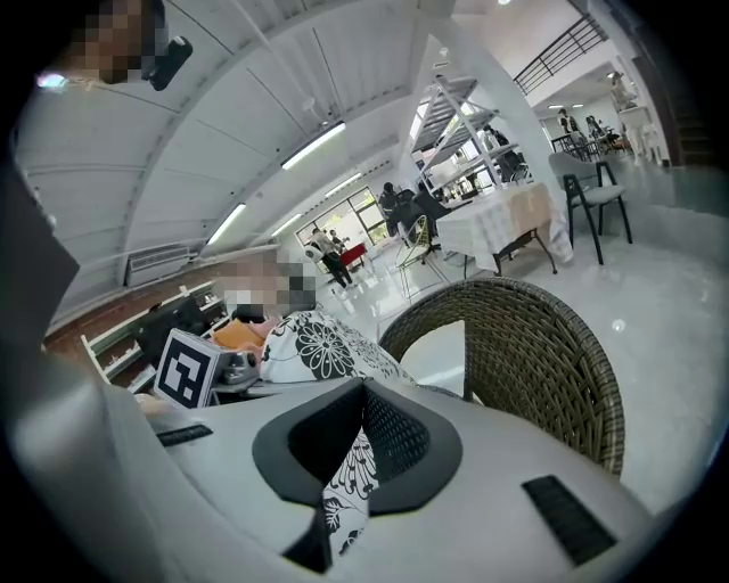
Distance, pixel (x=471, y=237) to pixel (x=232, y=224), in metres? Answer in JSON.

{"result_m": 4.618}

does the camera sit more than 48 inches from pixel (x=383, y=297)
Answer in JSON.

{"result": true}

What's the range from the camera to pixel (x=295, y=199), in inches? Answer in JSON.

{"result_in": 164.4}

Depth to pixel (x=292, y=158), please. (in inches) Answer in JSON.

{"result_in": 84.0}

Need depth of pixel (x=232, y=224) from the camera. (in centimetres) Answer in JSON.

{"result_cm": 329.9}

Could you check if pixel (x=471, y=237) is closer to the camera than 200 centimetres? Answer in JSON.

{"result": true}

